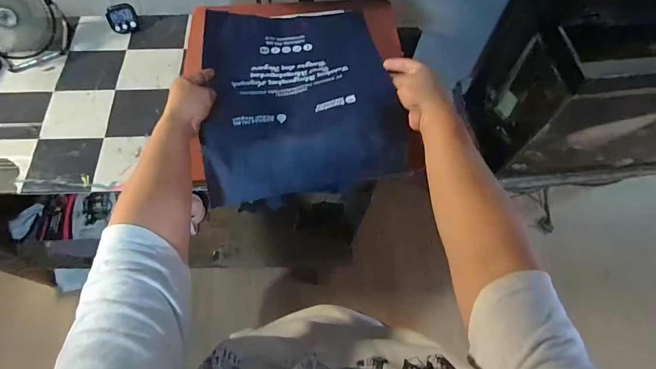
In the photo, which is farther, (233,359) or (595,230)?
(595,230)

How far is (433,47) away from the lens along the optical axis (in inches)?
46.45

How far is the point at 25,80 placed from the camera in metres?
0.789

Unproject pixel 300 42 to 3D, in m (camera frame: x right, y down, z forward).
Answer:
(-0.052, -0.260, 0.647)

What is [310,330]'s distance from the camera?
0.436m

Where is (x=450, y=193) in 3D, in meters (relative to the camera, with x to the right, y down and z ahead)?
(0.145, 0.011, 0.436)

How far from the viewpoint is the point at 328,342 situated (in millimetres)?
417

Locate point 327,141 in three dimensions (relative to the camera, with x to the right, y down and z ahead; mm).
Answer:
(-2, -66, 541)

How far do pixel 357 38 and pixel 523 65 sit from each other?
49.5 cm

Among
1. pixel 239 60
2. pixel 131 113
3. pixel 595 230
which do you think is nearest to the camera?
pixel 239 60

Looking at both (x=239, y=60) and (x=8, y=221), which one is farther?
(x=8, y=221)

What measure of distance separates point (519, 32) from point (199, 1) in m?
0.845

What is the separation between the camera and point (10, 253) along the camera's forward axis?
1068 millimetres

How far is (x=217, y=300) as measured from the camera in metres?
0.751

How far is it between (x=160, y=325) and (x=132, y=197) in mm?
154

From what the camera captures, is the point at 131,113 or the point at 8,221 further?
the point at 8,221

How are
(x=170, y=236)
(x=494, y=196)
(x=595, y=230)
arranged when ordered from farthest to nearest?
(x=595, y=230), (x=494, y=196), (x=170, y=236)

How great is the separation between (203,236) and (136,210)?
0.780 metres

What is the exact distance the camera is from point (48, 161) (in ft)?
2.283

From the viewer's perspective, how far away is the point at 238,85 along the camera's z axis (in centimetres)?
57.5

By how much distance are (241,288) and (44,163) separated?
1.604 ft

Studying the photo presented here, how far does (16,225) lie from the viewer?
1.049 m

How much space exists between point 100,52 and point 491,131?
1.073 metres
